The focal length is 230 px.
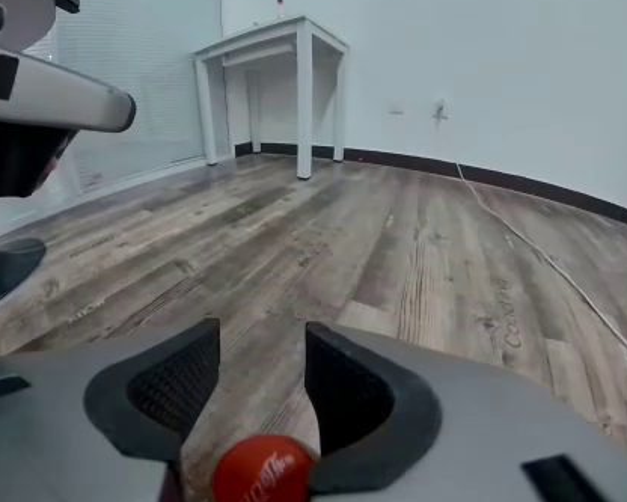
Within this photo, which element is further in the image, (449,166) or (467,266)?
(449,166)

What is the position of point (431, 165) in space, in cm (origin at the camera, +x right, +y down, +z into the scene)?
(72.1, -48.2, 126.2)

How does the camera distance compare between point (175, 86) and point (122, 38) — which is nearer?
point (122, 38)

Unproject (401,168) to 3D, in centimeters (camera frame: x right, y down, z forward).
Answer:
(56.1, -49.4, 134.7)

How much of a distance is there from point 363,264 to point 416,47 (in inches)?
50.82

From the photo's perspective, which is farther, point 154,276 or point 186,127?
point 186,127

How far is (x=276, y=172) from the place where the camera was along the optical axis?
116.1 centimetres

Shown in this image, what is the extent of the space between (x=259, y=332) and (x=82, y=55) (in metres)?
1.36

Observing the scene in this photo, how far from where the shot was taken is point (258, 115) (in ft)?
5.00

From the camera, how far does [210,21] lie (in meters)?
0.92

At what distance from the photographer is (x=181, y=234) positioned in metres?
0.57

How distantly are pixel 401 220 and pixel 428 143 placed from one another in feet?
2.67

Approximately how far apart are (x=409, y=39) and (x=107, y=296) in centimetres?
169.3

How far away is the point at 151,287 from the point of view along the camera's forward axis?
39.2cm

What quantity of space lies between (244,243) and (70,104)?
518mm

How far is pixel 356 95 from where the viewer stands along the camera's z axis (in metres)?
1.22

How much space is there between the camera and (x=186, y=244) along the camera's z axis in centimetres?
53.3

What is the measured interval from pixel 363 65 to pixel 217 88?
960 mm

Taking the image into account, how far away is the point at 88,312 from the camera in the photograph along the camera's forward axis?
0.984 feet

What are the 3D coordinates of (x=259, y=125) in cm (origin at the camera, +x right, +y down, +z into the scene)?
(-39.6, -98.2, 157.6)

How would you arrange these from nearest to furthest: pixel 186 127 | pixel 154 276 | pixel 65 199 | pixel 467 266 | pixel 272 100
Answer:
pixel 154 276 < pixel 467 266 < pixel 65 199 < pixel 186 127 < pixel 272 100

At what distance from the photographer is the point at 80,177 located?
0.68m

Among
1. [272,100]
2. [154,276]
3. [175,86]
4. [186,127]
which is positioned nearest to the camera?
[154,276]
